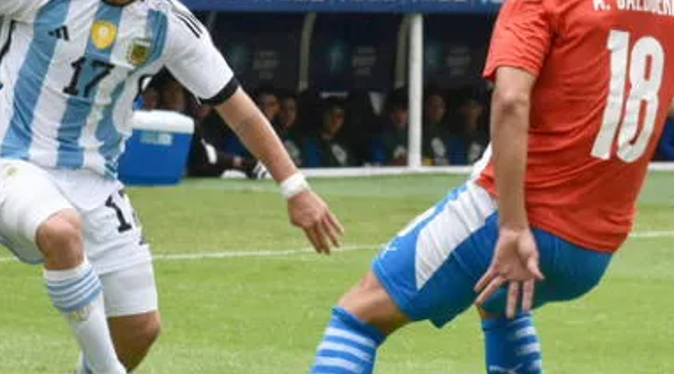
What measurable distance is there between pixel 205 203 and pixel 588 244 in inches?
520

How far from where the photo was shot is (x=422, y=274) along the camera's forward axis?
6.15m

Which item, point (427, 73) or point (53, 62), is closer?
point (53, 62)

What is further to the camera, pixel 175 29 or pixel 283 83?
pixel 283 83

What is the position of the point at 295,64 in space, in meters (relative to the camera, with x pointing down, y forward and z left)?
(-1.35, 25.52, 0.45)

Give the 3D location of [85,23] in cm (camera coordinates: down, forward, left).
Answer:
(-53, 753, 81)

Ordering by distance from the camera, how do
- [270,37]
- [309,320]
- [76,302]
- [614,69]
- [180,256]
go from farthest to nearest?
[270,37]
[180,256]
[309,320]
[76,302]
[614,69]

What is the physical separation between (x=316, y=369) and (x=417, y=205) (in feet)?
44.7

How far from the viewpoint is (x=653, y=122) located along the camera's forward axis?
20.4 ft

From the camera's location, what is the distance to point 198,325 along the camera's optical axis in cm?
1146

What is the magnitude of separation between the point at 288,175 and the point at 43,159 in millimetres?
823

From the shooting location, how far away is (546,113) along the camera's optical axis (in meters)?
6.14

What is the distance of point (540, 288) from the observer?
628 centimetres

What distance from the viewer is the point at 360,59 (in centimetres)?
2586

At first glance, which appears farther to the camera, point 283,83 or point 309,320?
point 283,83

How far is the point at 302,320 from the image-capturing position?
462 inches

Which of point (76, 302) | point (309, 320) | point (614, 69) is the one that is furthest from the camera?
point (309, 320)

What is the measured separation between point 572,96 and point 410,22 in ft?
60.5

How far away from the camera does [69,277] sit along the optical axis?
731 cm

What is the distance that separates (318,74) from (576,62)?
64.4 ft

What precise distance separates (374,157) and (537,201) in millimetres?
18838

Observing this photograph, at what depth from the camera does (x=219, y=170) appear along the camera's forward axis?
22.8 metres

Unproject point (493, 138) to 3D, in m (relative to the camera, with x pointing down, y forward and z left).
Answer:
(-0.12, 5.89, -0.40)
